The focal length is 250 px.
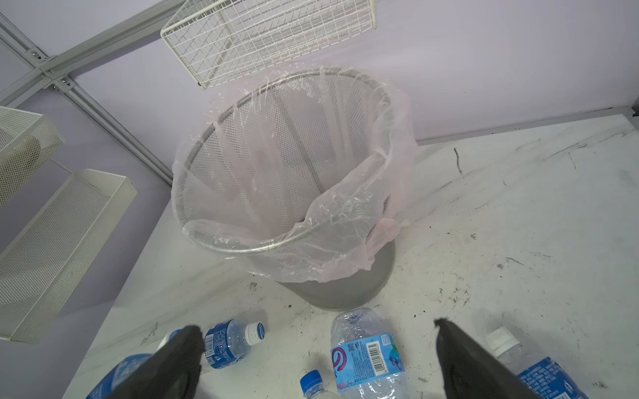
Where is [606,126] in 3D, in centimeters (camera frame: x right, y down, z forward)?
(52.1, -12.3, 45.0)

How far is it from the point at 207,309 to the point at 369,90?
50.4 cm

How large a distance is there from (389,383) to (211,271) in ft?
1.409

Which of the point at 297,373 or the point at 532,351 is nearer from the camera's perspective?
the point at 532,351

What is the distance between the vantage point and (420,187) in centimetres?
50.9

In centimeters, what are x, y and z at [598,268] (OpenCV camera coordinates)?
(38.5, 9.0, 34.5)

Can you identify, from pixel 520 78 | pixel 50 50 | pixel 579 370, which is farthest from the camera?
pixel 50 50

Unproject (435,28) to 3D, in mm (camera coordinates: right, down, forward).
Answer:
(198, -276, 419)

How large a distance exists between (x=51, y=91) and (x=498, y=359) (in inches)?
39.75

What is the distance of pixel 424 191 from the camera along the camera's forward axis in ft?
1.643

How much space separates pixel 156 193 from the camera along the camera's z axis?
31.72 inches

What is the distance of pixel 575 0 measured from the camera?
1.210 ft

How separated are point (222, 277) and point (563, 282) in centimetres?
59.9

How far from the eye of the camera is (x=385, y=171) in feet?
0.631

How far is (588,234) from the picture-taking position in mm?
370

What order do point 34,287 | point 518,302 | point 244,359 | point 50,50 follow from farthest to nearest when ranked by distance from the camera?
point 50,50 → point 34,287 → point 244,359 → point 518,302

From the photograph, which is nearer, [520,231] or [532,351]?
[532,351]

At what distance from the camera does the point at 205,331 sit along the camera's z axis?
49.1 centimetres

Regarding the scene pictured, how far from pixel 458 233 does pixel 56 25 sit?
0.884 m

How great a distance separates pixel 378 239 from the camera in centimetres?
26.1

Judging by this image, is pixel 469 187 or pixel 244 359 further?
pixel 469 187

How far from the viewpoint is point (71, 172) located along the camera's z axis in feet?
1.924

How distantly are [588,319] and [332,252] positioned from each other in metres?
0.363
